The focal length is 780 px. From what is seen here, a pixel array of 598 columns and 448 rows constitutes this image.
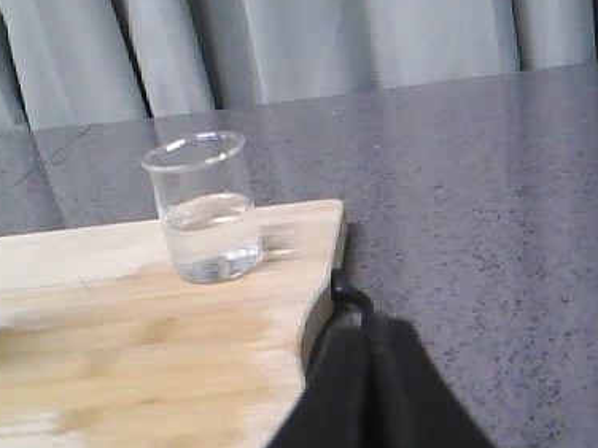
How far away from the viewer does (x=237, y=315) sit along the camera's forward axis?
34.4 cm

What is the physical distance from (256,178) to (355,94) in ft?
0.705

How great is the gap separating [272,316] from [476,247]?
12.2 centimetres

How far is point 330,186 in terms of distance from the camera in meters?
0.517

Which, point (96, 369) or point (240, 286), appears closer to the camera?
point (96, 369)

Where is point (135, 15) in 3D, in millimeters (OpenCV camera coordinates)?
(-152, -196, 740)

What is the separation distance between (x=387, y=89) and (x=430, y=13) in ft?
0.265

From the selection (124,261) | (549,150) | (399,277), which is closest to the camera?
(399,277)

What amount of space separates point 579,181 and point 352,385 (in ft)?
1.288

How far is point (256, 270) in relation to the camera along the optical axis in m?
0.381

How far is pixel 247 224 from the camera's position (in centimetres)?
37.7

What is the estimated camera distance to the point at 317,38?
0.724 metres

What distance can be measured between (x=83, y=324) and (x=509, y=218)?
0.224 meters

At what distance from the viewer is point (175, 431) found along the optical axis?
10.91 inches

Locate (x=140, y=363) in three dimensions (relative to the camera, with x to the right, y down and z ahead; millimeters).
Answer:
(-62, 55, 324)

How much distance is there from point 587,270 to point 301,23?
43.9cm

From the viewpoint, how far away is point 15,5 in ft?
2.431

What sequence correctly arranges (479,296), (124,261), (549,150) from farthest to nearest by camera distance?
1. (549,150)
2. (124,261)
3. (479,296)

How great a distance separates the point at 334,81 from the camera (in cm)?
74.0

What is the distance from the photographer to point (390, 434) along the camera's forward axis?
0.280 ft

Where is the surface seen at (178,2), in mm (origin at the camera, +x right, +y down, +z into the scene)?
(-111, -206, 725)

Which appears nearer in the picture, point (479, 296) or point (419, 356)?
point (419, 356)
